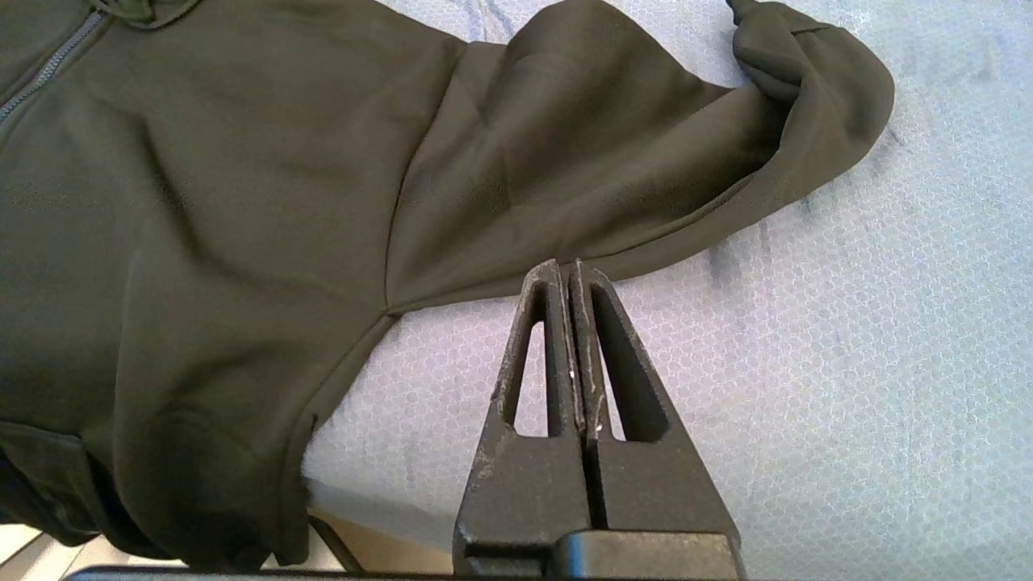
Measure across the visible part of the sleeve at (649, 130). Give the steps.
Actual size ≈ 35.5 cm
Edges: (408, 168), (891, 92)
Apparent size = sqrt((891 - 408)^2 + (168 - 92)^2) = 489 px
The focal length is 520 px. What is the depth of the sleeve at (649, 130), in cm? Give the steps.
Distance from the camera = focal length * actual size / apparent size = 520 * 35.5 / 489 = 37.8 cm
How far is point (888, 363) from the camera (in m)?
0.33
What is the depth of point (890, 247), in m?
0.36
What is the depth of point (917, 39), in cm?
44.5
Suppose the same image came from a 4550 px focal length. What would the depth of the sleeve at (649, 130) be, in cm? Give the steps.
Distance from the camera = focal length * actual size / apparent size = 4550 * 35.5 / 489 = 330.3 cm
